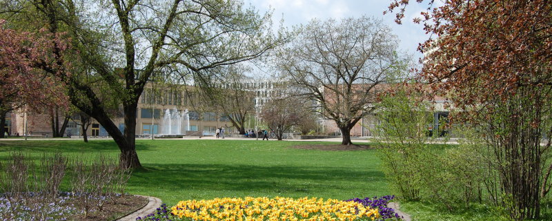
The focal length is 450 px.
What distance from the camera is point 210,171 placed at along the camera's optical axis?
18.2 metres

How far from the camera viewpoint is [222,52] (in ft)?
56.2

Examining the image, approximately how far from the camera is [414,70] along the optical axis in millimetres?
7500

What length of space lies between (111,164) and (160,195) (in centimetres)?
211

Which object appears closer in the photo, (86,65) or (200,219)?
(200,219)

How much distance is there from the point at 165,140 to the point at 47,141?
10.9 meters

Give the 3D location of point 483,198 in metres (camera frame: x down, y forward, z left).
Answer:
(1.80, 9.30, -4.25)

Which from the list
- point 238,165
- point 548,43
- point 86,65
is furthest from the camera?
point 238,165

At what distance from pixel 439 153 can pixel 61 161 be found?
23.7ft

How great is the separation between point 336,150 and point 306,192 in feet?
72.7

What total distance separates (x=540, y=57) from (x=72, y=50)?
41.8 feet

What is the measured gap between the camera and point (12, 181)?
7.93 meters

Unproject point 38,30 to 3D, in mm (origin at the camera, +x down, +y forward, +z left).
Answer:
(-2414, 13742, 7179)

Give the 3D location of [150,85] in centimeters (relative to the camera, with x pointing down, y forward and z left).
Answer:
(-101, 1828, 507)

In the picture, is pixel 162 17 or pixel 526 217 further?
pixel 162 17

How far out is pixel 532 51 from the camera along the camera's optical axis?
580 centimetres

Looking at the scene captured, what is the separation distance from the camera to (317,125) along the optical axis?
226 ft

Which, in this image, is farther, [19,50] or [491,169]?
[19,50]

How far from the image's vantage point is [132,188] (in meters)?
12.5

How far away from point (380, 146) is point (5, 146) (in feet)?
103

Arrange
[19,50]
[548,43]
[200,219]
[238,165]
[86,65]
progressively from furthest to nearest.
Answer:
[238,165] > [86,65] > [19,50] > [200,219] > [548,43]

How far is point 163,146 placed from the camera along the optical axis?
3753 centimetres

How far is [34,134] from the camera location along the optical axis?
60.6 m
